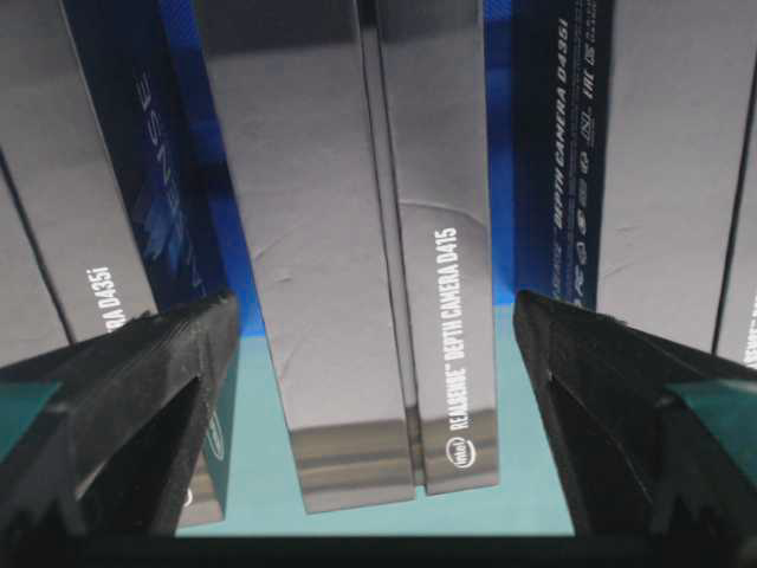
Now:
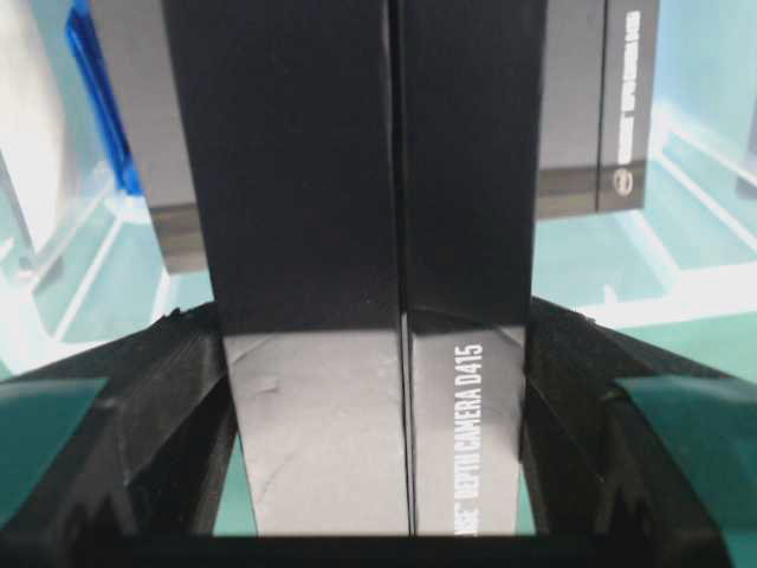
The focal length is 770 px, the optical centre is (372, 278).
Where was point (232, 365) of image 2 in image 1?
moved
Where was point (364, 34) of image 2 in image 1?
out of view
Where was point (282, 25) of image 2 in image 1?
out of view
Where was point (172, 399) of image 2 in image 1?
on the gripper
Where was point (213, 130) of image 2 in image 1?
out of view
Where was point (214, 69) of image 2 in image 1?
out of view
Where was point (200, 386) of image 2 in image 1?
on the gripper
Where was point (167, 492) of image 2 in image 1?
on the gripper
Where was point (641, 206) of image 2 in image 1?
out of view
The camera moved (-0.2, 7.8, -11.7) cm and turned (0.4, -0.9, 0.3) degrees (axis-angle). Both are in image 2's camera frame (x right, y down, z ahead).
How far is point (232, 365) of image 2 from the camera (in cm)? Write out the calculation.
Match in image 1: it moved, so can't triangulate
Depth: about 14.5 cm
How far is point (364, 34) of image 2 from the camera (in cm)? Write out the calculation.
Match in image 1: out of view, so can't triangulate
Depth: about 12.1 cm
